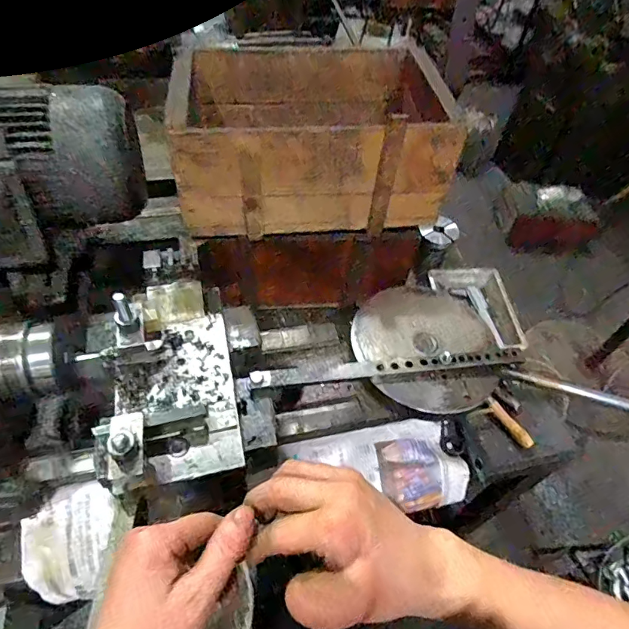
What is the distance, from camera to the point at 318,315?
2.519 ft

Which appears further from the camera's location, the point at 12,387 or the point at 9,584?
the point at 9,584

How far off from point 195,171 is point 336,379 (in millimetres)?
297

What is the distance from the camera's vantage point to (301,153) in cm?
54.6

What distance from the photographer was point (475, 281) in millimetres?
816

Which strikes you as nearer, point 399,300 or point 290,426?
point 290,426

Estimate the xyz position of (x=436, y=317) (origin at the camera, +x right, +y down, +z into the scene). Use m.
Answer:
(0.162, 0.004, 0.604)

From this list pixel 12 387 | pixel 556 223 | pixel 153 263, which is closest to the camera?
pixel 12 387

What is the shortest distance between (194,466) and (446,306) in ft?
1.260

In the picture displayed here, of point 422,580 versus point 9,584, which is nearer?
point 422,580

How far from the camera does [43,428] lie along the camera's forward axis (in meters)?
0.505

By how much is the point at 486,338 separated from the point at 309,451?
27.3cm

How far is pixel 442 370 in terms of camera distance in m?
0.549

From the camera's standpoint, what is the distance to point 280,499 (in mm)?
286

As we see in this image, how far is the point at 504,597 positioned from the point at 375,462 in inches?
12.11

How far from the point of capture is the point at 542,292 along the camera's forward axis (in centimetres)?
201.6

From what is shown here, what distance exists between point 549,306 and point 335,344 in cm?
167.4

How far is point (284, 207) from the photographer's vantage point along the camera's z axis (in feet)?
1.977

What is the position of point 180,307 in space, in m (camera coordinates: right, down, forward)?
(-0.166, -0.009, 0.563)

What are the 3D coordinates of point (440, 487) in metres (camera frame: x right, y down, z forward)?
(0.166, 0.228, 0.596)

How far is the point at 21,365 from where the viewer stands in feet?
1.320

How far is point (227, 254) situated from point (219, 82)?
0.264m

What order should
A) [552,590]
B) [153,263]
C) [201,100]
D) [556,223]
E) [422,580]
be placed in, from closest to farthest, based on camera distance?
[422,580] < [552,590] < [153,263] < [201,100] < [556,223]
